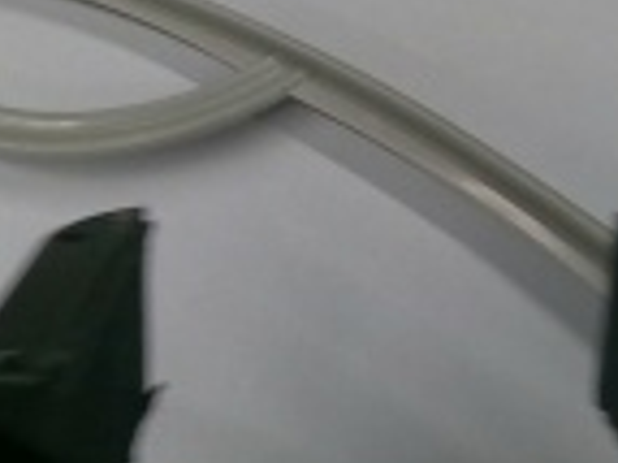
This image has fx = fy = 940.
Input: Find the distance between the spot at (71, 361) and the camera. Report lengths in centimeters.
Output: The spot at (71, 361) sits about 7.2cm away.
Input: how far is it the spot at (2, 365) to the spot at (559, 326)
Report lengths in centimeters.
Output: About 10.9cm.
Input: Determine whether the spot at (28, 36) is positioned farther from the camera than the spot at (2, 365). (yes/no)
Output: Yes.
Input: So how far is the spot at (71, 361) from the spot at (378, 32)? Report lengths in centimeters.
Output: About 13.2cm apart.
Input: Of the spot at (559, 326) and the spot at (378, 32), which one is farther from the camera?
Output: I think the spot at (378, 32).
